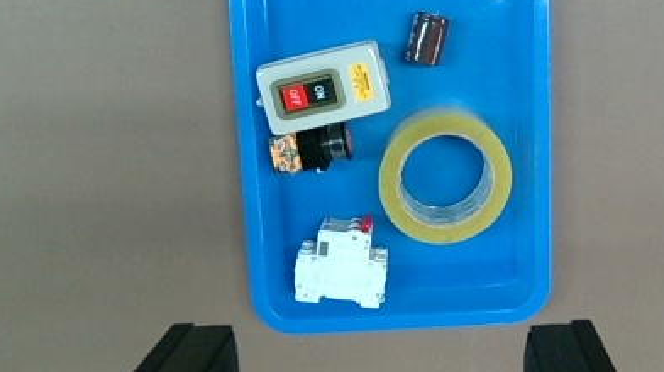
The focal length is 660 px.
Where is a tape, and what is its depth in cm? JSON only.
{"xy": [427, 222], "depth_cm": 55.8}
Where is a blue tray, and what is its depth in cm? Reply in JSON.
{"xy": [300, 2], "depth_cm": 56.4}
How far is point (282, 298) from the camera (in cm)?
58.1
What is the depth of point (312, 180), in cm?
58.9
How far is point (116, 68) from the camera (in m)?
0.57
